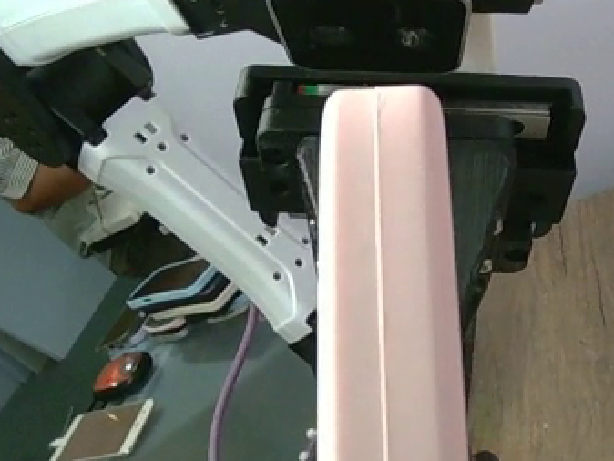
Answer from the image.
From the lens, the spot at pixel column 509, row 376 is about 56.4 centimeters away.
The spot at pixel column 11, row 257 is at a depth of 356.8 centimeters.
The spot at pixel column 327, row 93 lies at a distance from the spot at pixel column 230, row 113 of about 64.6 centimeters.
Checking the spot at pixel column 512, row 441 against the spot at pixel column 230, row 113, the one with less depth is the spot at pixel column 512, row 441.
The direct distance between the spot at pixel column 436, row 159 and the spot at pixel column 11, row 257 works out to 376.9 centimeters.
